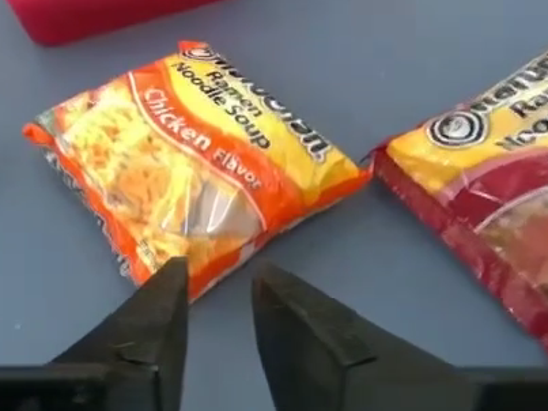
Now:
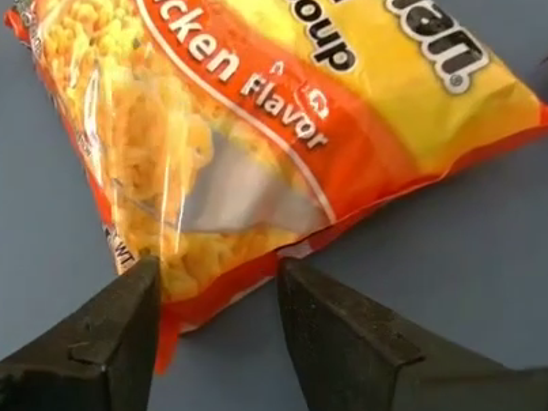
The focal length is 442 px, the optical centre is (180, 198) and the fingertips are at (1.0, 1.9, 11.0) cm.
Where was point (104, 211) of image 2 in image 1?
[119, 241]
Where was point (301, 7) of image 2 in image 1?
[238, 118]
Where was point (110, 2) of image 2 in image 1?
[124, 117]
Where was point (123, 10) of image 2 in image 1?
[135, 121]
